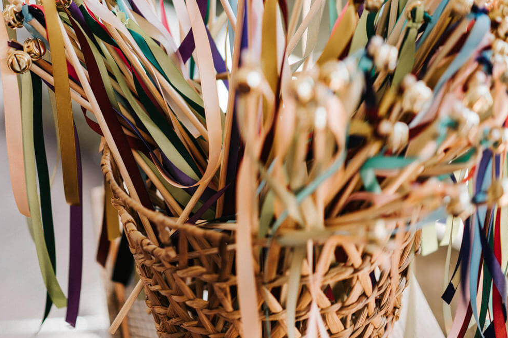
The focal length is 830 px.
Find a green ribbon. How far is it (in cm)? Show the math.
Pixel: (33, 195)
Endpoints: (21, 75), (54, 304)
Span in pixels = sqrt((54 - 21)^2 + (304 - 75)^2) = 231 px
True span: about 14.6 cm
Distance = focal length * true span / span in pixels = 830 * 14.6 / 231 = 52.5 cm
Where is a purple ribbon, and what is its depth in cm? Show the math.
Pixel: (75, 248)
Endpoints: (72, 326), (75, 123)
Span in pixels = sqrt((75 - 72)^2 + (326 - 123)^2) = 203 px
True span: about 12.8 cm
Distance = focal length * true span / span in pixels = 830 * 12.8 / 203 = 52.3 cm
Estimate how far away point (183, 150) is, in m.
0.507
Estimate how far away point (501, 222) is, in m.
0.499
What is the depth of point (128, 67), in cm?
50.5
